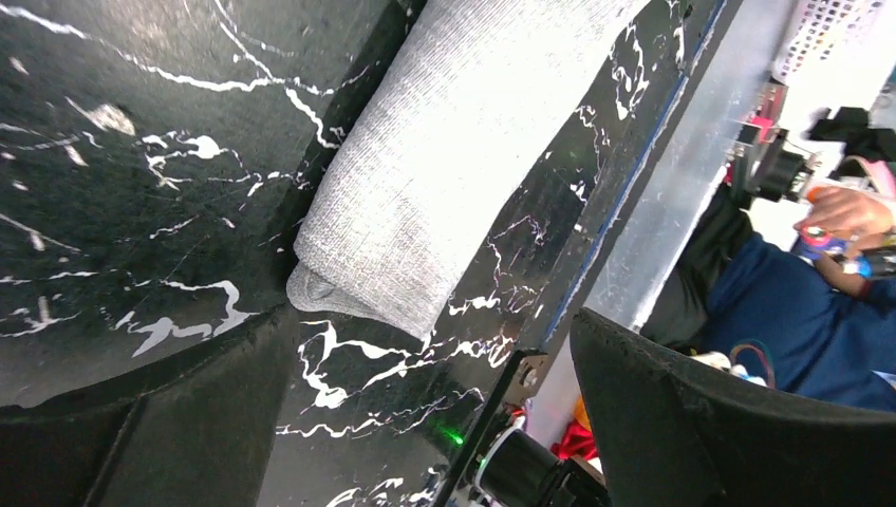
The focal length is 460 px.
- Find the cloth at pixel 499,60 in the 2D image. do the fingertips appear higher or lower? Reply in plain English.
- In the 2D image, the fingertips appear lower than the cloth at pixel 499,60.
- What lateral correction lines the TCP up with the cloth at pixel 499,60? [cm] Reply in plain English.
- The horizontal offset in the image from the tool tip to the cloth at pixel 499,60 is 2.2 cm right.
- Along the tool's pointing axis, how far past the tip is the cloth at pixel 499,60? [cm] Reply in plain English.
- In the gripper's forward direction, the gap from the tips to the cloth at pixel 499,60 measures 6.1 cm.
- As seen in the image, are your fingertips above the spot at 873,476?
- Yes.
